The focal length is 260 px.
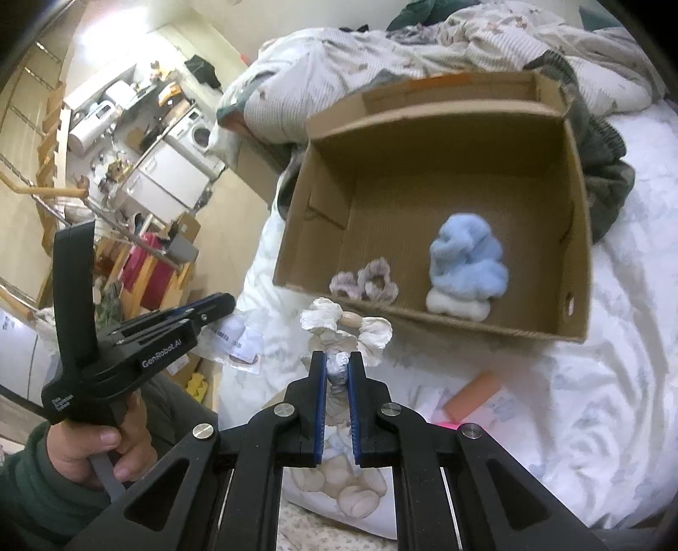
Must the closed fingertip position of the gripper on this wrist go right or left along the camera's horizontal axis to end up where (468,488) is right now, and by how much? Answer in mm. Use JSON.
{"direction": "right", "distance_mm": 34}

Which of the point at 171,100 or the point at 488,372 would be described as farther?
the point at 171,100

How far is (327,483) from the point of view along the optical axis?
0.740 ft

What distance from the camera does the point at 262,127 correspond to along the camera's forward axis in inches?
19.46

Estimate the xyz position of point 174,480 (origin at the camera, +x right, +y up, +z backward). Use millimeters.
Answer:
(-45, -51, -47)

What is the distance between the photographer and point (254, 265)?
18.51 inches

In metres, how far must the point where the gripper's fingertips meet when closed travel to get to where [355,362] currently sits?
0.018

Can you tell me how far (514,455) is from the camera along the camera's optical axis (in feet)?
0.520

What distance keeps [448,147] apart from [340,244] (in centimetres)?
18.9

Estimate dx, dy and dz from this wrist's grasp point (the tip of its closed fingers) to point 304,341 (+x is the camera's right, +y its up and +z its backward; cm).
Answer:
(-4.3, -2.4, -19.8)

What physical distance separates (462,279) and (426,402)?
11.6cm

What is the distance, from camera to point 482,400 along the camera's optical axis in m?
0.196

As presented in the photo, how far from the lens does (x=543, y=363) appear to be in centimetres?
16.6

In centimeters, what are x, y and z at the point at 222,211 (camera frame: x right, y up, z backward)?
(-94.6, 68.5, -193.9)

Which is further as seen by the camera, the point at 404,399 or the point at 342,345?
the point at 404,399

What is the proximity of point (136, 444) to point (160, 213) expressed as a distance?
259.0 centimetres

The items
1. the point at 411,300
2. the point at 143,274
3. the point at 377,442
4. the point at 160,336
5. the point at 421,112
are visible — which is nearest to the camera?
the point at 377,442

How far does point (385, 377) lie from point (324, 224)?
7.74 inches

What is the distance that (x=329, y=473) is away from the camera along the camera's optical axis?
23.0 centimetres

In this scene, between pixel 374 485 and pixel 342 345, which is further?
pixel 374 485

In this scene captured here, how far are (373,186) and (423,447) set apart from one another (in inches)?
13.44

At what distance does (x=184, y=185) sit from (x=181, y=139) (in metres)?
0.544

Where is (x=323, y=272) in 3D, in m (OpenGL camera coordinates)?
(-0.017, 0.027, -0.328)

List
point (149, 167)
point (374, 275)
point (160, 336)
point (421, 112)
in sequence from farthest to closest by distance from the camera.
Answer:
1. point (149, 167)
2. point (374, 275)
3. point (421, 112)
4. point (160, 336)

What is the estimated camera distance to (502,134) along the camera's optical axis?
0.173 metres

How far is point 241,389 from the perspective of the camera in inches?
13.38

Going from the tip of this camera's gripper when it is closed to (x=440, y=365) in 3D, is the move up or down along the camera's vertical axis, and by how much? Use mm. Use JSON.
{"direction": "down", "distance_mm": 33}
